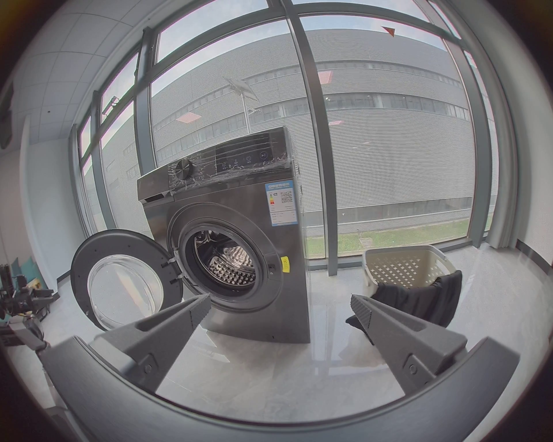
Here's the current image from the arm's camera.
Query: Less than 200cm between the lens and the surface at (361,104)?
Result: yes
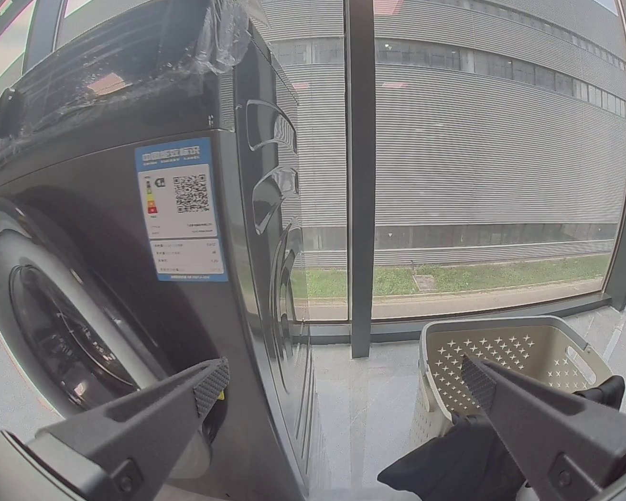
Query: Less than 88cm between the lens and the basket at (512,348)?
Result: yes
